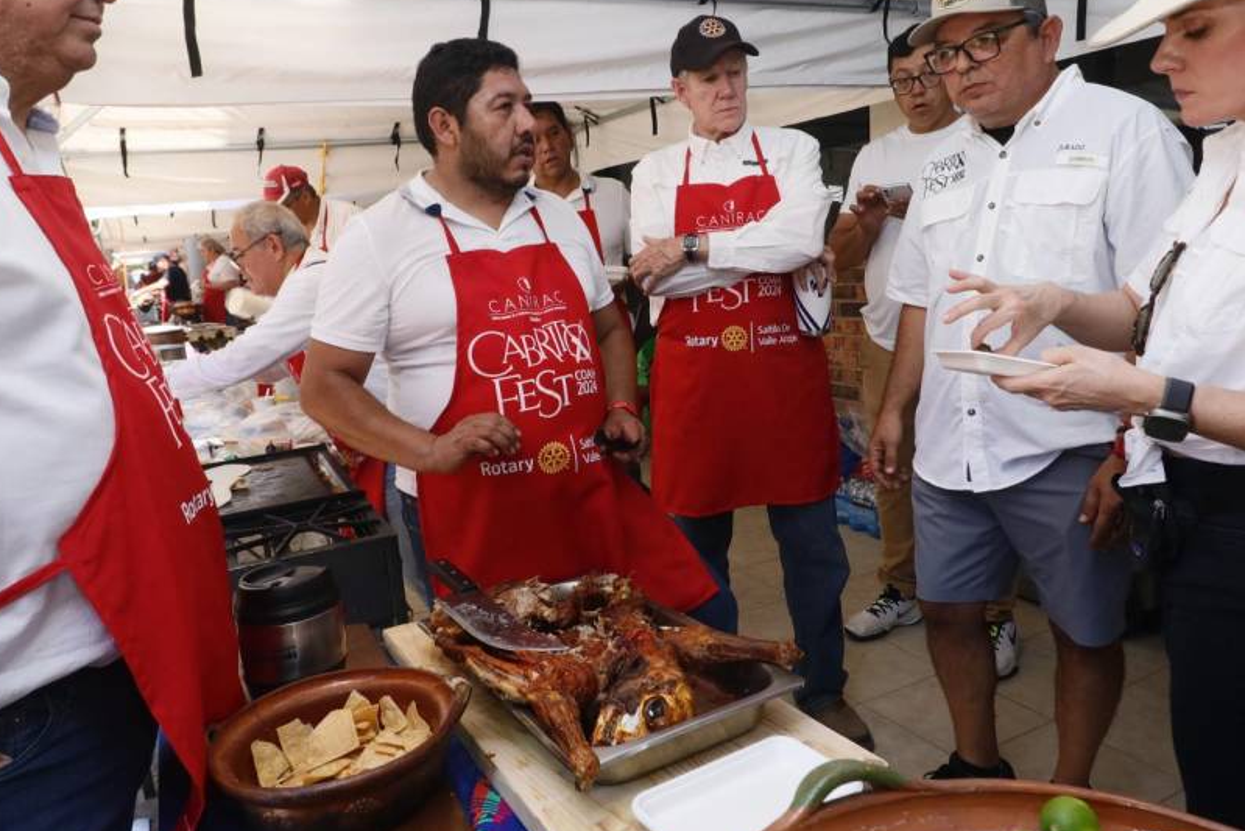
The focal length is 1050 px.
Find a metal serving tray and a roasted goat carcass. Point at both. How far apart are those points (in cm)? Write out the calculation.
Metal serving tray: pixel (681, 733), depth: about 109.4 cm
Roasted goat carcass: pixel (602, 664), depth: about 118.9 cm
Gap in the image plane: about 9.6 cm
Depth gap = 118.9 - 109.4 = 9.5 cm
Straight-line distance = sqrt(gap in the image plane^2 + depth gap^2) = sqrt(9.6^2 + 9.5^2) = 13.5 cm
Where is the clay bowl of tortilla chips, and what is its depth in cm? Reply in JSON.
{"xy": [338, 753], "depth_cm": 110.2}
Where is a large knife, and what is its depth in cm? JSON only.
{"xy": [490, 616], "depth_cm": 132.0}
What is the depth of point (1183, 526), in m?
1.341
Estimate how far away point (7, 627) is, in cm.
96.9
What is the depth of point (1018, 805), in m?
0.882
